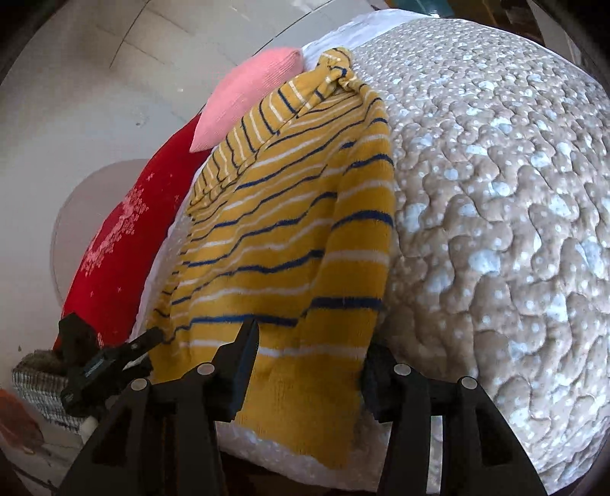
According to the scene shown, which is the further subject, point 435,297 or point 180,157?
point 180,157

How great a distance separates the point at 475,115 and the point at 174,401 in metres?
0.24

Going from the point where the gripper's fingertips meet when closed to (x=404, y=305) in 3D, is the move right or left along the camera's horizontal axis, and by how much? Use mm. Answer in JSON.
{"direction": "right", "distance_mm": 50}

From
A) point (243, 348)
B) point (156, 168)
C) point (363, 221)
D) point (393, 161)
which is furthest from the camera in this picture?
point (156, 168)

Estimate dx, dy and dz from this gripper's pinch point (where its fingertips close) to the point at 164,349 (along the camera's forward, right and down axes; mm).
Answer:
(120, -176, 71)

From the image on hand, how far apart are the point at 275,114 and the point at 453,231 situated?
0.992 ft

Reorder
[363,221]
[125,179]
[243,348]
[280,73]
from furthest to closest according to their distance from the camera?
[125,179] → [280,73] → [363,221] → [243,348]

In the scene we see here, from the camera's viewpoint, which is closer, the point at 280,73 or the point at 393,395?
the point at 393,395

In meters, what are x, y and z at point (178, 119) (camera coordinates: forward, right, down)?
(1.807, -1.254, -1.466)

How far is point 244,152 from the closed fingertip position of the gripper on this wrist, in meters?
0.32

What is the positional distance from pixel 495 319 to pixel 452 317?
2.1 cm

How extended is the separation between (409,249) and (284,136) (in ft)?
0.83

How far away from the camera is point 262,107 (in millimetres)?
297

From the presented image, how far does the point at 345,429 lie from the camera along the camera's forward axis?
0.08 metres

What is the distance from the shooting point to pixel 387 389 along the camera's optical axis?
69 millimetres

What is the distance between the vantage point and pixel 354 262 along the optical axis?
110 mm

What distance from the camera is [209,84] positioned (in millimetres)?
1575

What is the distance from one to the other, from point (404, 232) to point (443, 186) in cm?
3.9

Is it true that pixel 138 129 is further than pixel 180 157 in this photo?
Yes

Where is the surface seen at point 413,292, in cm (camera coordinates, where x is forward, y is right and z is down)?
(10.7, 5.5, 1.4)

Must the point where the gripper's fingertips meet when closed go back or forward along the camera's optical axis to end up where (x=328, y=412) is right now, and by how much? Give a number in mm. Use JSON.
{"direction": "back", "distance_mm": 39}

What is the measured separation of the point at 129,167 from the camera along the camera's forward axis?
133.5cm

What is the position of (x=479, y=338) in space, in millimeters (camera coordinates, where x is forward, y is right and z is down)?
(76, 76, 31)

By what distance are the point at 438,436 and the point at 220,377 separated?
0.10 meters

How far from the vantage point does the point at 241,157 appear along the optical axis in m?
0.35

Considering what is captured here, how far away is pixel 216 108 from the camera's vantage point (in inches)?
20.78

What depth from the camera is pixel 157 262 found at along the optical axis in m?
0.60
